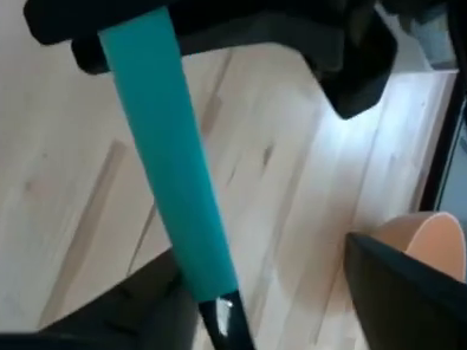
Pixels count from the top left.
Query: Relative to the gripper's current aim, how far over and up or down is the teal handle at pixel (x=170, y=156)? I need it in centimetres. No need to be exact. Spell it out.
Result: left by three centimetres and up by four centimetres
